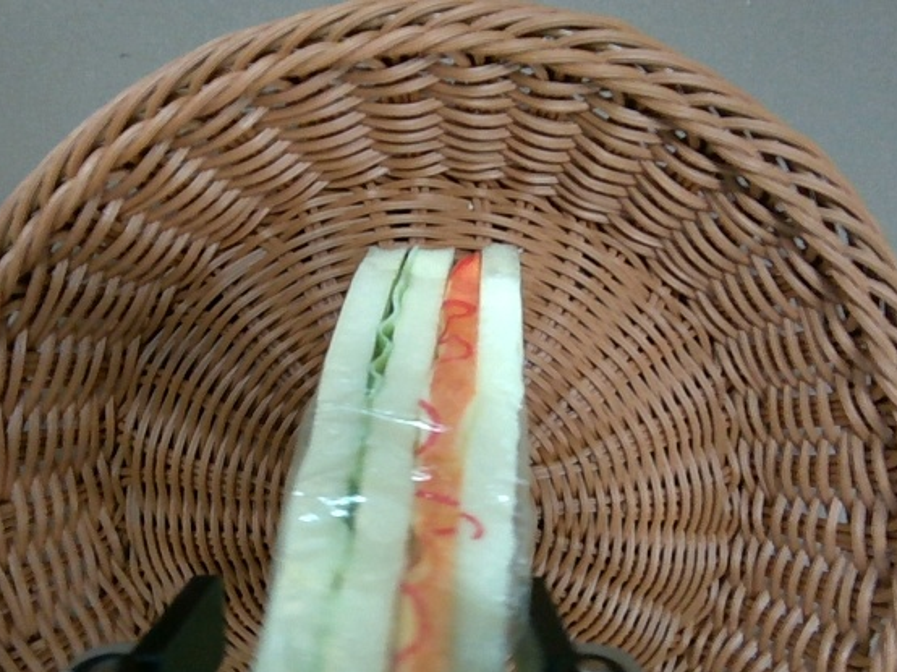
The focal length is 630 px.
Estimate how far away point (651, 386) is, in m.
0.209
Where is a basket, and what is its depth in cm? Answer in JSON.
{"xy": [93, 407], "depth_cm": 20.4}
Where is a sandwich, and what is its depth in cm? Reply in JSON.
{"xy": [407, 535], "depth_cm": 13.4}
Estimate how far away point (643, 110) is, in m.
0.159
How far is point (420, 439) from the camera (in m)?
0.147
